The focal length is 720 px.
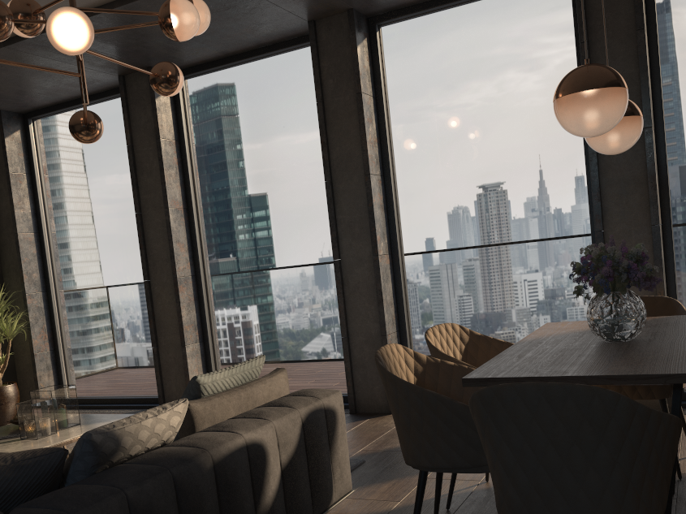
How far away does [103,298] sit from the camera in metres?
6.99

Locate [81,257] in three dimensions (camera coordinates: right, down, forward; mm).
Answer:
(-2594, 2, 7096)

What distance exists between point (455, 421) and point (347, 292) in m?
3.08

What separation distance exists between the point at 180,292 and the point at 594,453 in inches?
194

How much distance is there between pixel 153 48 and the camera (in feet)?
18.9

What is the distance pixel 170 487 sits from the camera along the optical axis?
2.25 metres

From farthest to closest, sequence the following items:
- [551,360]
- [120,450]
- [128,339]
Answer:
1. [128,339]
2. [551,360]
3. [120,450]

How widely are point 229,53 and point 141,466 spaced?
4.53 meters

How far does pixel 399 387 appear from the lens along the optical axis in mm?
2576

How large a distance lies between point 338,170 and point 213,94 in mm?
1541

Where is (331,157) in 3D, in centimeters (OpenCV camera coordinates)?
(-9, -76, 553)

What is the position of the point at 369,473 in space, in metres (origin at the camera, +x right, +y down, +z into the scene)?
(0.15, 1.20, 3.91)

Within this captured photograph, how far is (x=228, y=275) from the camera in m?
6.33

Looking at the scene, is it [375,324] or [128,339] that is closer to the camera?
[375,324]

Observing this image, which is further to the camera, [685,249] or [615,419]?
[685,249]

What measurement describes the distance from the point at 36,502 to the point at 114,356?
5160 millimetres

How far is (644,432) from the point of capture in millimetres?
1747

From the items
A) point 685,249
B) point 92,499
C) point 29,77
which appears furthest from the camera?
point 29,77

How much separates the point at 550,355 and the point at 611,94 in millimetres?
909

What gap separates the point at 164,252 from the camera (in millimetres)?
6291

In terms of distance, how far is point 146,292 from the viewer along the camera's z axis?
6364 mm

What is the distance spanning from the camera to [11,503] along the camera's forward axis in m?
2.20

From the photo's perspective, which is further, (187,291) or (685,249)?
(187,291)
